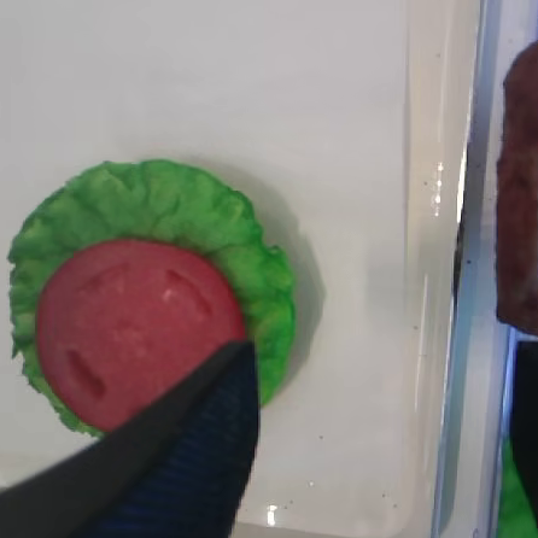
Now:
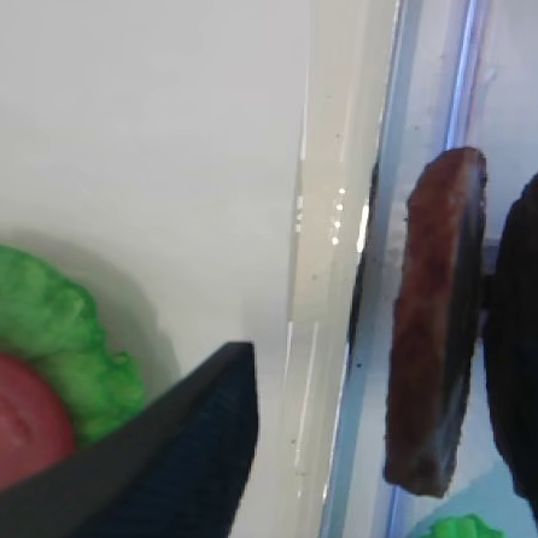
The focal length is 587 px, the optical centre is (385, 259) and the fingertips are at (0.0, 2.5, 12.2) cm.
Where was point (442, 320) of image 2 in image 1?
out of view
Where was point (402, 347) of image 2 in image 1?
[505, 196]
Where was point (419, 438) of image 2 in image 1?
[524, 273]
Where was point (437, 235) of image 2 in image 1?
[530, 101]
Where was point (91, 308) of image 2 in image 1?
[249, 209]
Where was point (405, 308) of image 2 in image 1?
[507, 164]
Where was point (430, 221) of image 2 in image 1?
[523, 91]
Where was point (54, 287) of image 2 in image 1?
[220, 194]
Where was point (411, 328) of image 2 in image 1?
[513, 179]
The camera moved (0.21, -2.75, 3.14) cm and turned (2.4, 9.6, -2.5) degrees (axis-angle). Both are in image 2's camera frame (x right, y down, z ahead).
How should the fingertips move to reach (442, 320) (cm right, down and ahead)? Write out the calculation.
Match in image 1: out of view, so can't triangulate
Estimated depth ≈ 12.1 cm
Right of the camera = (x − centre x) × depth ÷ focal length = (442 − 385) × 12.1 ÷ 587 = 1.2 cm
Down from the camera = (y − centre y) × depth ÷ focal length = (320 − 259) × 12.1 ÷ 587 = 1.3 cm
From the fingertips = (right, down, depth) − fingertips = (1.2, 1.3, 12.1) − (0.0, 2.5, 12.2) = (1.2, -1.2, -0.1) cm
Between the fingers? maybe
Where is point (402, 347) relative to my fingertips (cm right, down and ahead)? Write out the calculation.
Match in image 1: (505, 196)
Lens distortion: small
Corrected for the turn = (505, 196) rotated by (-2.4, -9.6, 2.5) degrees = (407, 225)
Parallax in y = 225 − 347 = -122 px
Pixels from centre = 225 − 259 = -34 px
Depth = (focal length × move down − pixels from centre × move ahead) ÷ parallax = (587 × (-2.75) − (-34) × 3.14) ÷ (-122) = (-1614.25 − (-106.76)) ÷ (-122) = -1507.49 ÷ (-122) = 12.4 cm
Right of the camera = (x − centre x) × depth ÷ focal length = (402 − 385) × 12.4 ÷ 587 = 0.4 cm
Down from the camera = (y − centre y) × depth ÷ focal length = (347 − 259) × 12.4 ÷ 587 = 1.9 cm
From the fingertips = (right, down, depth) − fingertips = (0.4, 1.9, 12.4) − (0.0, 2.5, 12.2) = (0.4, -0.6, 0.2) cm
Between the fingers? yes
